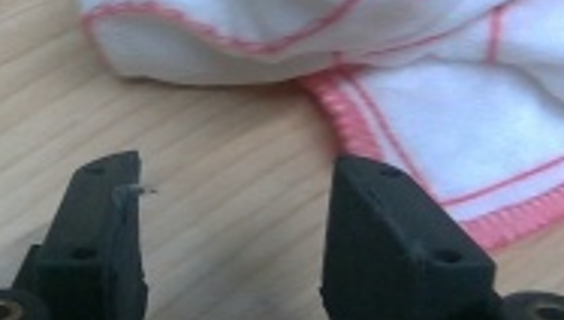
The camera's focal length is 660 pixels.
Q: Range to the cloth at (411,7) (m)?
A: approx. 0.110 m
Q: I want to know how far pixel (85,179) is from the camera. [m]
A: approx. 0.088 m
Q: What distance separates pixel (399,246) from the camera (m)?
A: approx. 0.078 m
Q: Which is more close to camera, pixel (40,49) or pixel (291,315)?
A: pixel (291,315)
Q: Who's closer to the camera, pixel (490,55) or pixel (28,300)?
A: pixel (28,300)
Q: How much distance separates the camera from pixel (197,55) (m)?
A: approx. 0.125 m
